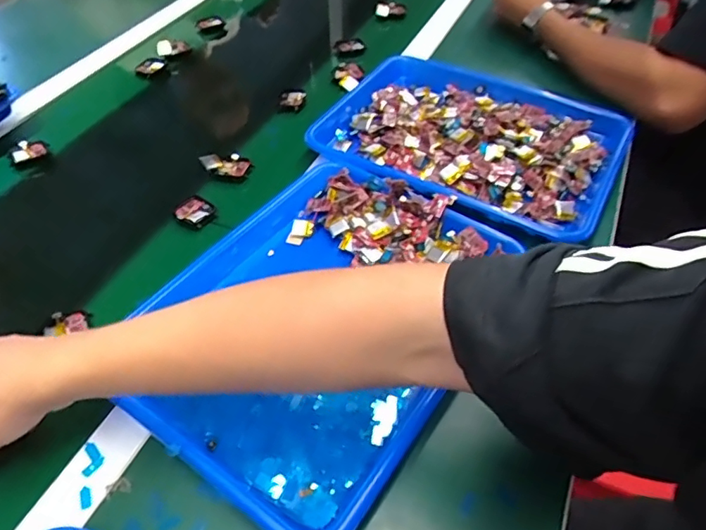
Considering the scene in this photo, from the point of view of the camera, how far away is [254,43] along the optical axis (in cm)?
143.8

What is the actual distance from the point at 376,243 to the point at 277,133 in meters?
0.26

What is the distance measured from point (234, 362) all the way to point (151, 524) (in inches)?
5.79

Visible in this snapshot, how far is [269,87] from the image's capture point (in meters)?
1.50

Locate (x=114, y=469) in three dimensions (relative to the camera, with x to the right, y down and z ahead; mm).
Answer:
(-173, 148, 386)

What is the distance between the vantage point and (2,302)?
1.01 metres

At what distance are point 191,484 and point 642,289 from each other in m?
0.32

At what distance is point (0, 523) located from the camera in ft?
1.29

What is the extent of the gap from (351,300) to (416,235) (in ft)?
0.69

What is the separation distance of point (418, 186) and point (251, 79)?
3.529ft

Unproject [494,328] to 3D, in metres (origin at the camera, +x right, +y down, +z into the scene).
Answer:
(0.073, 0.033, 0.274)

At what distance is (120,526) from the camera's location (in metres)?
0.37

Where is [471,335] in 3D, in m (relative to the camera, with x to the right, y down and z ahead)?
(0.062, 0.037, 0.280)

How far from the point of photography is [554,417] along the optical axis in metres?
0.28

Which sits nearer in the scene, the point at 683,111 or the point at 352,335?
the point at 352,335

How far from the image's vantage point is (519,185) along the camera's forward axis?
0.56 metres

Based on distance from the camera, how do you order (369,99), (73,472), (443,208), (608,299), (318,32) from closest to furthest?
(608,299) < (73,472) < (443,208) < (369,99) < (318,32)

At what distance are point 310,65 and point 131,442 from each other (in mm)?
1349

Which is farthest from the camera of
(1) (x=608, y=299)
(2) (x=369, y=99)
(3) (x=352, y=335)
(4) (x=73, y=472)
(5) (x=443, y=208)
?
(2) (x=369, y=99)

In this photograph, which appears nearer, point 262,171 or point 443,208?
point 443,208

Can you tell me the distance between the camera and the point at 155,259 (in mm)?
581

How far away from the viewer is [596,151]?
1.974 feet

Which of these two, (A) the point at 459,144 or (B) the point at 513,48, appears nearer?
(A) the point at 459,144
